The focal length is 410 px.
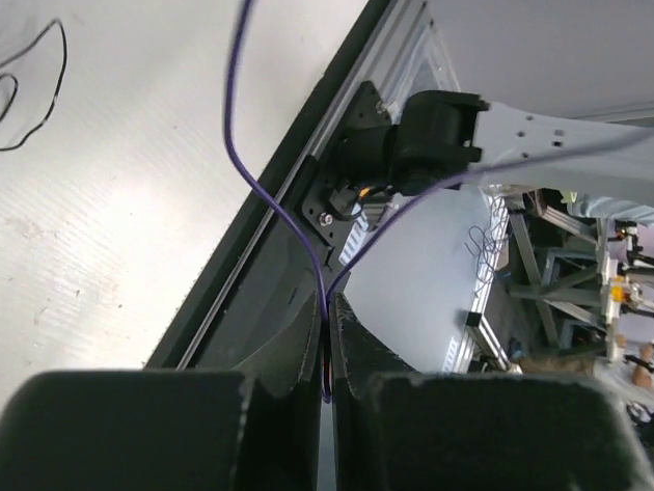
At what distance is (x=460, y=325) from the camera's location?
755 millimetres

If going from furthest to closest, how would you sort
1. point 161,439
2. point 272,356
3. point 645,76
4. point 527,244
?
1. point 527,244
2. point 645,76
3. point 272,356
4. point 161,439

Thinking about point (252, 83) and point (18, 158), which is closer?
point (18, 158)

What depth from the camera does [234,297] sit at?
0.351 metres

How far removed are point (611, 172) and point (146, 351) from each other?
38.6 centimetres

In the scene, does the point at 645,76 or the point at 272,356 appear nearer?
the point at 272,356

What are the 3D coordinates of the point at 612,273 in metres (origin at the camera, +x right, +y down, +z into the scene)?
(2.112, 0.207, 2.951)

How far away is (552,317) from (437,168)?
15.916ft

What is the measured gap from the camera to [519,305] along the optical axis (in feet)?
14.084

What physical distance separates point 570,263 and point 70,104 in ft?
14.360

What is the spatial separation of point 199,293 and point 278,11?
0.266m

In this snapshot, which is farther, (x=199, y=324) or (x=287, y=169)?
(x=287, y=169)

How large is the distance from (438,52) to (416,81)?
0.311 ft

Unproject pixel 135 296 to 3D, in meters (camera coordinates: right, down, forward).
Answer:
(-0.135, 0.036, 0.286)

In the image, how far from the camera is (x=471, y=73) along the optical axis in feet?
2.181

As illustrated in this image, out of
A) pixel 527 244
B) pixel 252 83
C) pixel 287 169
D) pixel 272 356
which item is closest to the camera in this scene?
pixel 272 356

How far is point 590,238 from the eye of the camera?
3.059 meters

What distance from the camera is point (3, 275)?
22.7cm

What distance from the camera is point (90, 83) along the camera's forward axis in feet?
0.847

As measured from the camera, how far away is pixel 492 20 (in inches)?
22.92

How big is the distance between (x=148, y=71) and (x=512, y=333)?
4.498 meters

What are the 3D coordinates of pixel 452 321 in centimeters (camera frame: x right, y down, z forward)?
(22.5, 13.6, 72.7)

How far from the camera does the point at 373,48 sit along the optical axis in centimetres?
50.1
